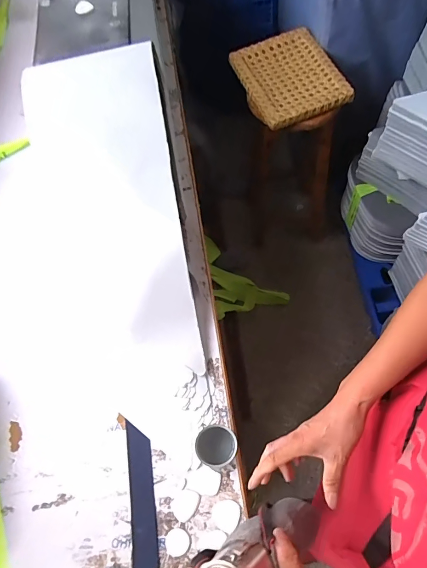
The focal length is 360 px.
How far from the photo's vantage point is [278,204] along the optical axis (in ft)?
5.513

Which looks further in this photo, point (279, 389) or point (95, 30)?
point (279, 389)

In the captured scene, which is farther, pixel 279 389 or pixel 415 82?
pixel 279 389

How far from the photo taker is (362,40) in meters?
1.127

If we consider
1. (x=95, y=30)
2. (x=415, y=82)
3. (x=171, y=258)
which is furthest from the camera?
(x=415, y=82)

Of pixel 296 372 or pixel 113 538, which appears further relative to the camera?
pixel 296 372

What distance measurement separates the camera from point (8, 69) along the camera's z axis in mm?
1124

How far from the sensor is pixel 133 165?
80.3 cm

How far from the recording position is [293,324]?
1.427m

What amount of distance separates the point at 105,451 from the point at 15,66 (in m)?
1.036

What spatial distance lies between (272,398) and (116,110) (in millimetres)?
1023

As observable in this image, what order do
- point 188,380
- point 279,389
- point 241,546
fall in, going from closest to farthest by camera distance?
point 241,546 < point 188,380 < point 279,389

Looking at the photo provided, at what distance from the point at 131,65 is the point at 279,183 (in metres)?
0.957

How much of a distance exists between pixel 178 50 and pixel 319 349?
1136mm

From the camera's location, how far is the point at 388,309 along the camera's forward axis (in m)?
1.276

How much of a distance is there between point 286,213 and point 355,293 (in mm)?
484

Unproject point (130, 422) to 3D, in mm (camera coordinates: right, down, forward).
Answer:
(-134, 242, 596)

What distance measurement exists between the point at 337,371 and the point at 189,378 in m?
0.956

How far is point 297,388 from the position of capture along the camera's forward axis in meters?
1.339

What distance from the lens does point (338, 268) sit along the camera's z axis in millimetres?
1543

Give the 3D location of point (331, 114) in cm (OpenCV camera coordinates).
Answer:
(35.3, -46.4, 111.0)

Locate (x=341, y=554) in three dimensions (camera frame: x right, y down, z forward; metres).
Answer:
(0.188, 0.398, 0.451)

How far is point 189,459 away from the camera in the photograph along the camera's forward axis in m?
0.558
